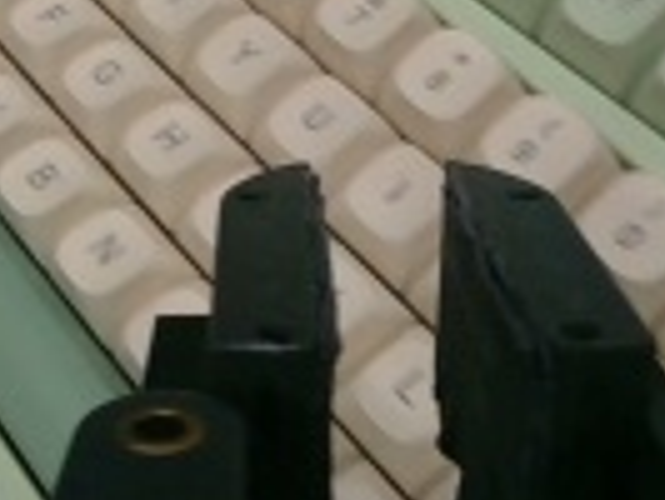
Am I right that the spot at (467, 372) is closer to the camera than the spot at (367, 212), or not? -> yes
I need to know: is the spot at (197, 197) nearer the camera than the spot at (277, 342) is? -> no
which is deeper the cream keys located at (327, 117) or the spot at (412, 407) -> the cream keys located at (327, 117)
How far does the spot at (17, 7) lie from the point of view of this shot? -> 0.192 m
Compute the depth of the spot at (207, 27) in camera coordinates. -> 0.184 m
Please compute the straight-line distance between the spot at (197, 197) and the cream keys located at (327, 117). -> 0.024 m
